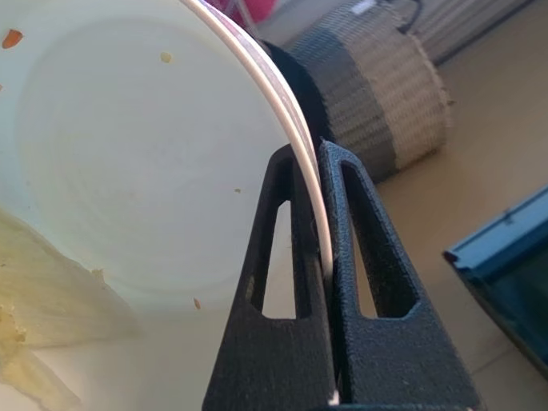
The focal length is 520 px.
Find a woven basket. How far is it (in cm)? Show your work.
Position in the image: (358, 51)
Edges: (342, 3), (421, 157)
Apparent size = √((421 − 342)² + (157 − 3)²) = 173 px
Real size ≈ 39.0 cm
Distance from the camera = focal length × real size / apparent size = 520 × 39.0 / 173 = 117.2 cm
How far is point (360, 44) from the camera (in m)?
1.10
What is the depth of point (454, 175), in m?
1.12
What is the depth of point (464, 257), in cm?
82.9
